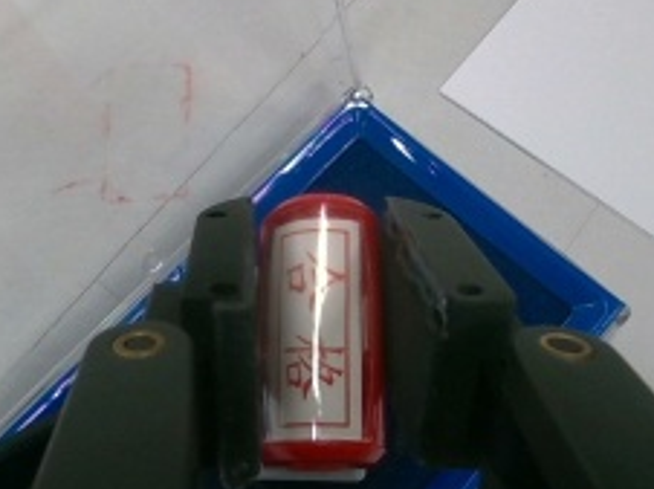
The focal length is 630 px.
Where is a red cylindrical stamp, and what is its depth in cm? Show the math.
Location: (319, 325)
Edge pixels: (318, 195), (323, 478)
Apparent size = √((323 - 318)² + (478 - 195)²) = 283 px
Actual size ≈ 4.8 cm
Distance from the camera = focal length · actual size / apparent size = 630 · 4.8 / 283 = 10.7 cm
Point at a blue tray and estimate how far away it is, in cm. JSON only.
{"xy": [528, 270], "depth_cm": 14.8}
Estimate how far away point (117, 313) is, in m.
0.161
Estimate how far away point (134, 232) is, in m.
0.168
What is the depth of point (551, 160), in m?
0.172
